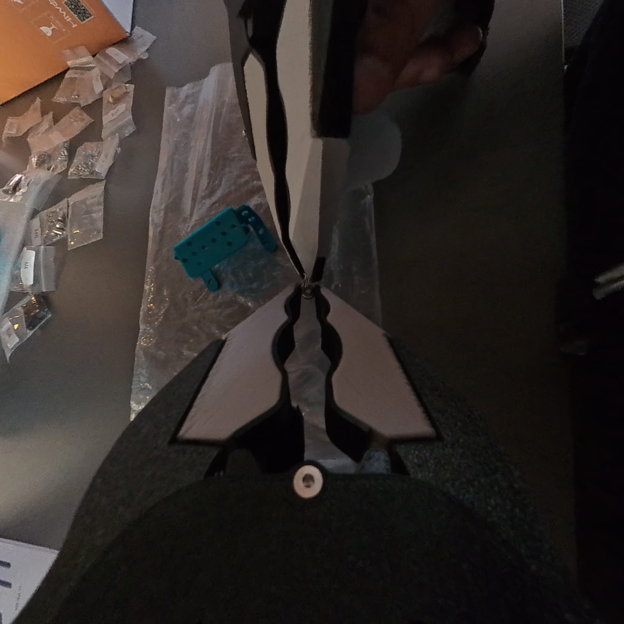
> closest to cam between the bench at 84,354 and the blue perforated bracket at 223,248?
The blue perforated bracket.
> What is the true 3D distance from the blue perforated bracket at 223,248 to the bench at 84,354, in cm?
15.7 centimeters.
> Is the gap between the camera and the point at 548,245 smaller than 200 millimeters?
Yes.
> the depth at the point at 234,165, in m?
0.199 meters.
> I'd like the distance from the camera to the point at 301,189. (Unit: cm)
10.5 centimeters.
